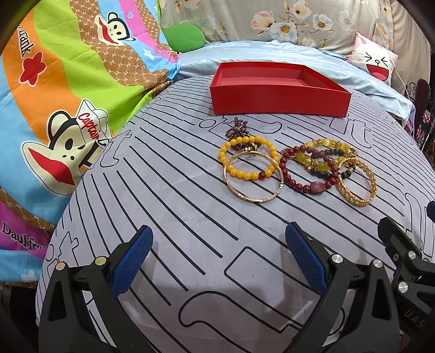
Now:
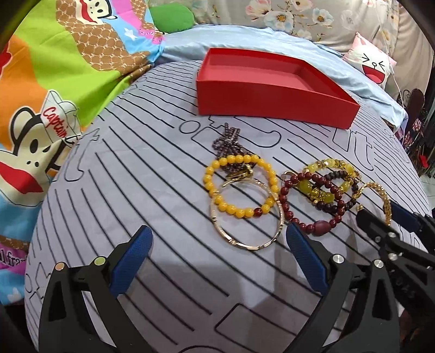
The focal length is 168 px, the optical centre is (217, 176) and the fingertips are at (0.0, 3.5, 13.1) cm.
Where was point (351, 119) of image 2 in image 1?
[345, 107]
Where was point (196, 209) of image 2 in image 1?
[213, 176]
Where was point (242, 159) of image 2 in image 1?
[248, 139]
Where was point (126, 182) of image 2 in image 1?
[157, 163]
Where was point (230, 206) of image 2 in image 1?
[239, 171]
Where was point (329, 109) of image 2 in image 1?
[323, 100]
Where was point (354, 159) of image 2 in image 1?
[351, 140]
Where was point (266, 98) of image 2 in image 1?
[267, 97]
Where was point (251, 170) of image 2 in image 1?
[255, 147]
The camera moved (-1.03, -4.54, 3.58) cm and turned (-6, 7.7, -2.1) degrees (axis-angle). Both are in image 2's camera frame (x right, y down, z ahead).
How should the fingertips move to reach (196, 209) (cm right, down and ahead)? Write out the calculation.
Same point in image 1: (213, 176)
Lens distortion: small
Corrected for the turn = (213, 176) rotated by (6, -7.7, 2.1) degrees = (190, 158)
Parallax in y = 158 - 209 = -51 px
Pixels from centre = 158 - 176 = -18 px
Depth = (focal length · move down - pixels from centre · move ahead) / parallax = (168 · (-4.54) - (-18) · 3.58) / (-51) = (-762.72 - (-64.44)) / (-51) = -698.28 / (-51) = 13.7 cm
Right of the camera = (x - centre x) · depth / focal length = (196 - 217) · 13.7 / 168 = -1.7 cm
Down from the camera = (y - centre y) · depth / focal length = (209 - 176) · 13.7 / 168 = 2.7 cm
From the fingertips = (right, down, depth) - fingertips = (-1.7, 2.7, 13.7) - (0.0, 3.5, 13.1) = (-1.7, -0.8, 0.6) cm
Between the fingers? maybe
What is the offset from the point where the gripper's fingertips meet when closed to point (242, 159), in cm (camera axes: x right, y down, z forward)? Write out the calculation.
Same point in image 1: (248, 139)
Lens distortion: small
Corrected for the turn = (248, 139) rotated by (6, -7.7, 2.1) degrees = (227, 122)
Parallax in y = 122 - 159 = -37 px
Pixels from centre = 122 - 176 = -54 px
Depth = (focal length · move down - pixels from centre · move ahead) / parallax = (168 · (-4.54) - (-54) · 3.58) / (-37) = (-762.72 - (-193.32)) / (-37) = -569.4 / (-37) = 15.4 cm
Right of the camera = (x - centre x) · depth / focal length = (242 - 217) · 15.4 / 168 = 2.3 cm
Down from the camera = (y - centre y) · depth / focal length = (159 - 176) · 15.4 / 168 = -1.6 cm
From the fingertips = (right, down, depth) - fingertips = (2.3, -1.6, 15.4) - (0.0, 3.5, 13.1) = (2.3, -5.1, 2.3) cm
Between the fingers? no
